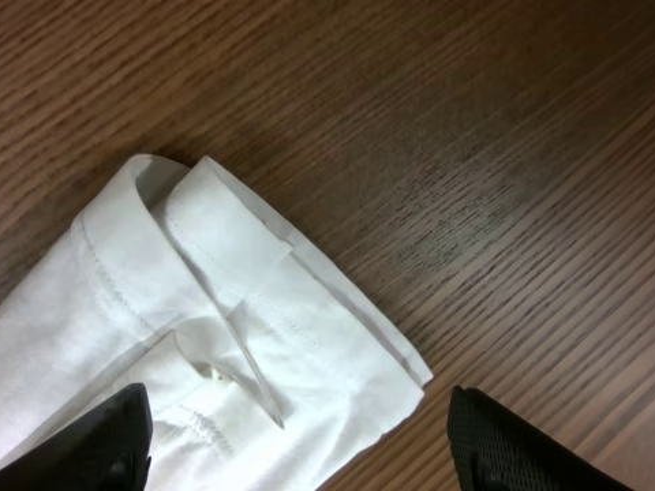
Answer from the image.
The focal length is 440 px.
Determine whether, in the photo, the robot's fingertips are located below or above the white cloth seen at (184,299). The robot's fingertips appear below the white cloth seen at (184,299) in the photo.
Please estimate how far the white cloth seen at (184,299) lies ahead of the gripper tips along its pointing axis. The forward distance from the fingertips along the gripper's pointing direction to the white cloth is 5.9 cm.
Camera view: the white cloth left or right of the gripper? Compared with the jaws, the white cloth is off to the left.
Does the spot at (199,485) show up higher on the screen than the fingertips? No.
